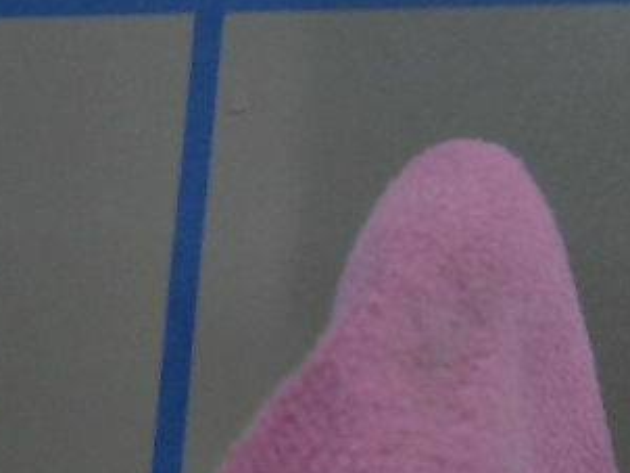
Looking at pixel 40,17 and pixel 591,440, the camera sits closer to pixel 591,440.
The scene depth at pixel 593,242 is 28 cm.
Pixel 7,65 lies at roughly 33 cm from the camera.
The estimated depth of pixel 259,157 from the camera is 30 cm.
The estimated distance from pixel 555,111 to pixel 7,65 is 18 cm.
